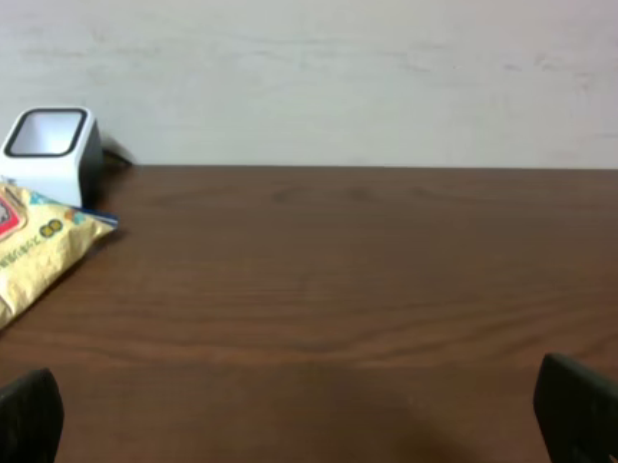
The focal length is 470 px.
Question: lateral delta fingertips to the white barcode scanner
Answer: 235 mm left

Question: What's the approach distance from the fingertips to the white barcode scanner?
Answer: 367 mm

